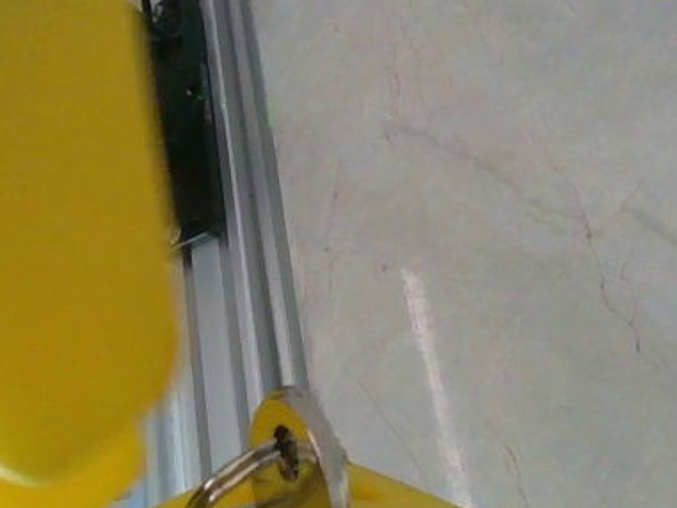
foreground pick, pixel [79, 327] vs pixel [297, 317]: pixel [79, 327]
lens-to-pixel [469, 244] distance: 33.2 centimetres
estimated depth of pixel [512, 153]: 33.2 centimetres
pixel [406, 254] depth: 34.9 centimetres
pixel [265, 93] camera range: 42.9 centimetres
